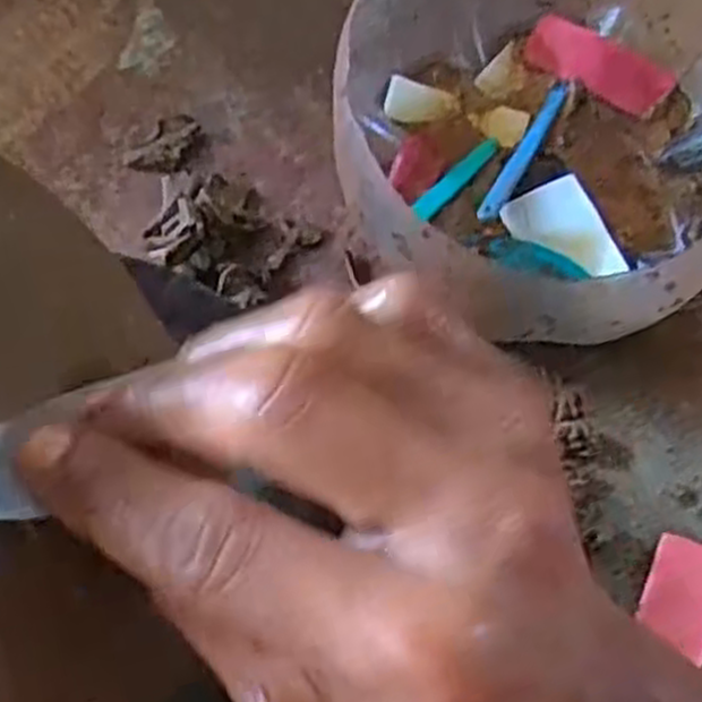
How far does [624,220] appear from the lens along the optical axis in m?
0.57

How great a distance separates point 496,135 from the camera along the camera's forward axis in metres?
0.59

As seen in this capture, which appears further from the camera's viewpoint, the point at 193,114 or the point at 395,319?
the point at 193,114

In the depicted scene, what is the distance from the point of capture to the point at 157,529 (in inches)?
6.47

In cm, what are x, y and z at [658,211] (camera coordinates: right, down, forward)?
(19.0, -8.5, 56.4)

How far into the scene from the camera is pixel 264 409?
160 millimetres

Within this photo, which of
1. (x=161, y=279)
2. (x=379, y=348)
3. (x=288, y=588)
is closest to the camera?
(x=288, y=588)

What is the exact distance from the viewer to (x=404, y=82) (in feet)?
1.93

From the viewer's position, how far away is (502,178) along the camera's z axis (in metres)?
0.57

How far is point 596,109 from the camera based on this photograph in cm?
59.2

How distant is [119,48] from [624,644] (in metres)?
0.55

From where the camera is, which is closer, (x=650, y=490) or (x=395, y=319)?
(x=395, y=319)

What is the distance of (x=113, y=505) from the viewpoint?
0.17 meters

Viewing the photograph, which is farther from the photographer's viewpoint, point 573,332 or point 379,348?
point 573,332

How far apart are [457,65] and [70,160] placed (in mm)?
260

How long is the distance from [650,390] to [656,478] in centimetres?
5.4

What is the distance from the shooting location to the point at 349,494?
16.5 cm

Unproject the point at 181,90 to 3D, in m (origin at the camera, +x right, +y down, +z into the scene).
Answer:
(-0.113, -0.173, 0.627)

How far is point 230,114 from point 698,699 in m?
0.49

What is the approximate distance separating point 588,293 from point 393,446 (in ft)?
1.02

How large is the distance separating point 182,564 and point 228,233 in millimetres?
433

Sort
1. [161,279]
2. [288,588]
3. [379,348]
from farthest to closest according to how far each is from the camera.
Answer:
[161,279]
[379,348]
[288,588]

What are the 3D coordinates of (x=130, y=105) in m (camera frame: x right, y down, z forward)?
(-0.147, -0.162, 0.625)
